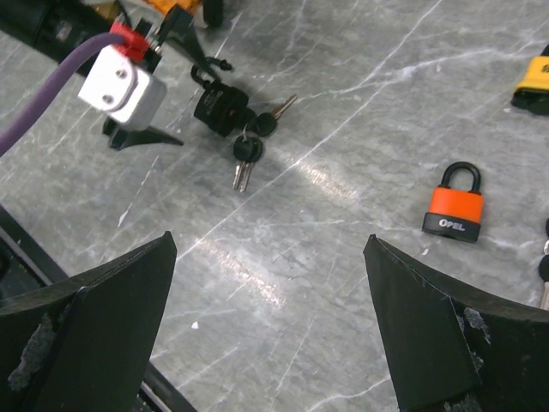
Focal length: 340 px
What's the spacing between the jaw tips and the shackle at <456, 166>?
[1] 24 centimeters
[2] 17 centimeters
1
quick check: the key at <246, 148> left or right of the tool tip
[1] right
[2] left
2
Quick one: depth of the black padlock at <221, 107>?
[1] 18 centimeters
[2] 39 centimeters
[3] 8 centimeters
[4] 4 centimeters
2
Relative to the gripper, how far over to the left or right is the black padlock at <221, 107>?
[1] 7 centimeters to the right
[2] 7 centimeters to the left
2
